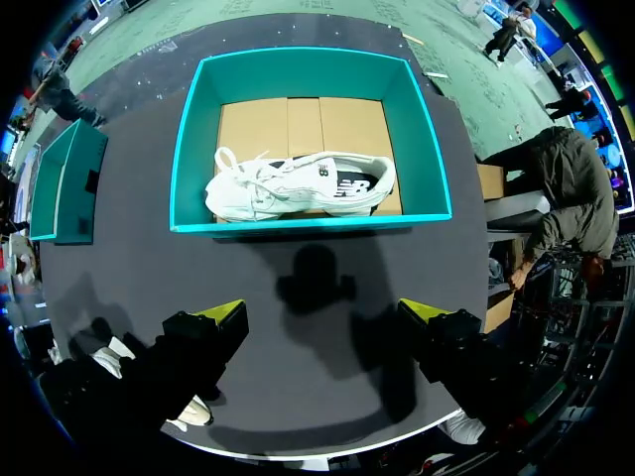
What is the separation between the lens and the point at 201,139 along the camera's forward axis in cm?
28.4

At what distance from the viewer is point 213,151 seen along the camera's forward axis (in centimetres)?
34.2

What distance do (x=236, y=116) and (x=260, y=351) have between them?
464 mm

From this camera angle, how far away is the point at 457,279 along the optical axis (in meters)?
0.40

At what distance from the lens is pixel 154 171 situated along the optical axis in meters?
0.34

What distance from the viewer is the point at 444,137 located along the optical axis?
42.7 cm

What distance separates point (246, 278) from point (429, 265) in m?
0.35

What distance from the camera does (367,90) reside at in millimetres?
367

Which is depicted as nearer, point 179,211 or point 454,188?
point 179,211

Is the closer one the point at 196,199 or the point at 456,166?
the point at 196,199

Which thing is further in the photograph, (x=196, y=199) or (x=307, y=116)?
(x=307, y=116)

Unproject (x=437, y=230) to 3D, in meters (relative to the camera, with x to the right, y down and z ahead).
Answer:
(0.243, 0.004, 0.398)

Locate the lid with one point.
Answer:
(64,183)

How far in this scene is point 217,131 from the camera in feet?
1.16

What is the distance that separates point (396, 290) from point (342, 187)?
0.22 m

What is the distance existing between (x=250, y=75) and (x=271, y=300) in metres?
0.41

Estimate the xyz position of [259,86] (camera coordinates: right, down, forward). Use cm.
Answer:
(-12.3, -27.8, 33.2)

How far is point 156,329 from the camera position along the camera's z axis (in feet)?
1.00
